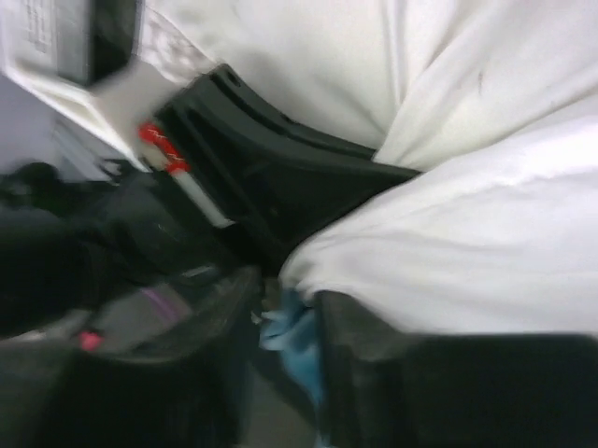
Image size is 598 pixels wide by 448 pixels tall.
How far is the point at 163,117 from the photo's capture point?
0.125 metres

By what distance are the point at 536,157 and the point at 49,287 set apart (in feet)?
0.658

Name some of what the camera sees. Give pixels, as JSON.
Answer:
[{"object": "pillow", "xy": [281, 56]}]

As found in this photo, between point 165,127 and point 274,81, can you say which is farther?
point 274,81

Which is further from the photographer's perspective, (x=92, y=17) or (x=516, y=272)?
(x=516, y=272)

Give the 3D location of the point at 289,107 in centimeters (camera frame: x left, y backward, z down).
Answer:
(0.7, -20.8, -6.8)

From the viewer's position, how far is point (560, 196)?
13.8 centimetres

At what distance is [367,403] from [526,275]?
130mm

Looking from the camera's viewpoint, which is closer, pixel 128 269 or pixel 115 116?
pixel 115 116

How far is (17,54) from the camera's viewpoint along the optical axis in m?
0.116

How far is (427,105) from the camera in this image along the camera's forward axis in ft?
0.491

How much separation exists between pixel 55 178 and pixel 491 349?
0.248m

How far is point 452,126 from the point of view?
6.18 inches

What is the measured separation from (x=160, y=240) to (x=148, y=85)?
0.065 meters

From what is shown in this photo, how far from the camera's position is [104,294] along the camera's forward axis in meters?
0.176

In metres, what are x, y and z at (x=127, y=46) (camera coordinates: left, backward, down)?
(0.061, -0.127, -0.063)

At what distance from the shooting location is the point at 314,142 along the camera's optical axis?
160 millimetres

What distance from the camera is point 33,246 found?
5.65 inches
